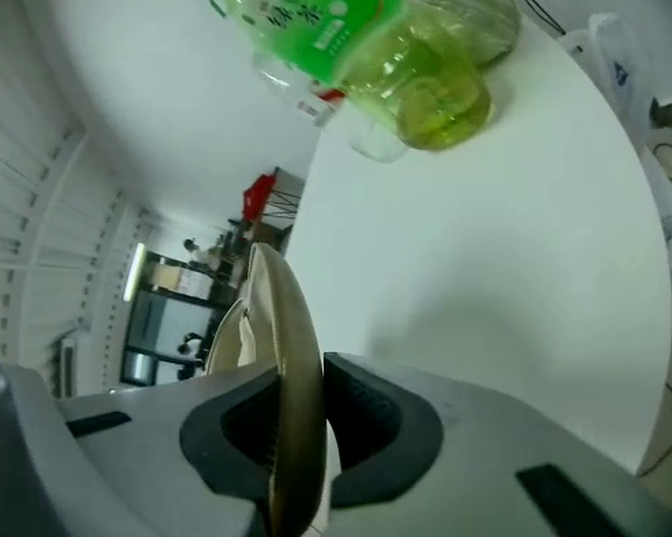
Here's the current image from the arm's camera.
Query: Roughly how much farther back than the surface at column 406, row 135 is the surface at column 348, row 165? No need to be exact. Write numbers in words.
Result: Twenty centimetres
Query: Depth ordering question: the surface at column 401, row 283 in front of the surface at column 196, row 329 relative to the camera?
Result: Yep
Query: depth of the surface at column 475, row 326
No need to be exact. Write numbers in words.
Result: Fourteen centimetres
